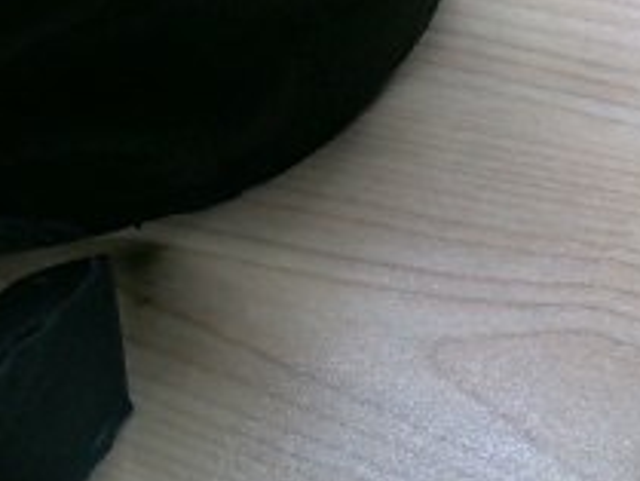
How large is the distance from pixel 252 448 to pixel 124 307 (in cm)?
3.4

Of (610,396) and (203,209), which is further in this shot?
(203,209)

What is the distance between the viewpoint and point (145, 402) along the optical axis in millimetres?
109

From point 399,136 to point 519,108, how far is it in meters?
0.024

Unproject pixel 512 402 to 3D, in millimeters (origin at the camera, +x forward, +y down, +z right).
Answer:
(103, 26, 31)

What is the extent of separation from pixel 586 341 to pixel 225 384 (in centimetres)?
5.9

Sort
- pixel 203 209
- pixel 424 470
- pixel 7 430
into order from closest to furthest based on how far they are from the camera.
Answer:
1. pixel 7 430
2. pixel 424 470
3. pixel 203 209

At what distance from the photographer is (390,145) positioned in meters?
0.127

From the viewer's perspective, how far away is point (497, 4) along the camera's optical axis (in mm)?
140

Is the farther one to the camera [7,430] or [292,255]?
[292,255]

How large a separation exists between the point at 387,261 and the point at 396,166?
2.0 centimetres

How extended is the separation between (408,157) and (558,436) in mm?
56

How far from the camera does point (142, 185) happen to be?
10.2cm

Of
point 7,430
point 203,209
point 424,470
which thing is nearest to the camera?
point 7,430

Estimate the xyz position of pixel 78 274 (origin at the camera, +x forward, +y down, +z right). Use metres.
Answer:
(0.082, 0.004, -0.029)

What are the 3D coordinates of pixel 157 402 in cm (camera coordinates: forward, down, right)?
(10.9, 2.6, -2.6)

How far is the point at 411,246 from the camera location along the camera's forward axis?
0.382 ft

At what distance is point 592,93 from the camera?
0.418 ft

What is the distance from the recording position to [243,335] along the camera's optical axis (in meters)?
0.112

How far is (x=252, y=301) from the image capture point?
4.52 inches

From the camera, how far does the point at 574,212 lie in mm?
116

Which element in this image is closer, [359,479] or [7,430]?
[7,430]
